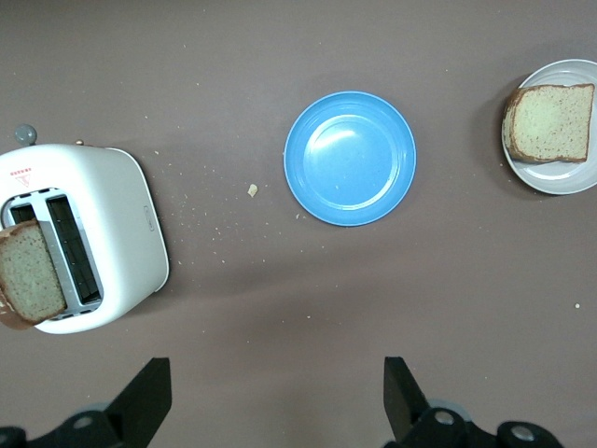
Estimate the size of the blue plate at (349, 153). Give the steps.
Real size ≈ 19.9 cm
Opposite edges: (349, 91), (349, 225)
Size in the image = 225 − 91 = 134 px
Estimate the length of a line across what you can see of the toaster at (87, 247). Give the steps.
Real size ≈ 21.2 cm
Opposite edges: (55, 144), (110, 321)
Size in the image = √((110 − 55)² + (321 − 144)²) = 185 px
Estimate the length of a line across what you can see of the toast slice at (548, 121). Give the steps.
Real size ≈ 10.8 cm
Opposite edges: (548, 85), (548, 160)
Size in the image = 160 − 85 = 75 px
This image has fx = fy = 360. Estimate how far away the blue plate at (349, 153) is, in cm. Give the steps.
Depth = focal length × real size ÷ size in the image = 360 × 19.9 ÷ 134 = 53.5 cm
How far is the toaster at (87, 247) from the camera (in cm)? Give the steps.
Depth = focal length × real size ÷ size in the image = 360 × 21.2 ÷ 185 = 41.3 cm
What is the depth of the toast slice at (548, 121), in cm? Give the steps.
Depth = focal length × real size ÷ size in the image = 360 × 10.8 ÷ 75 = 51.8 cm
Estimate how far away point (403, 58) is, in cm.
54.3
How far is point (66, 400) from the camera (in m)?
0.611
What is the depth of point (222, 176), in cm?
56.3
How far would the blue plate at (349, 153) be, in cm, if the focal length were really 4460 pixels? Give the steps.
Depth = focal length × real size ÷ size in the image = 4460 × 19.9 ÷ 134 = 662.3 cm
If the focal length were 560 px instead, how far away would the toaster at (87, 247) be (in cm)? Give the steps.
Depth = focal length × real size ÷ size in the image = 560 × 21.2 ÷ 185 = 64.2 cm
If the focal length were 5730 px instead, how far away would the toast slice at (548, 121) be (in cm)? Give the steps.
Depth = focal length × real size ÷ size in the image = 5730 × 10.8 ÷ 75 = 825.1 cm
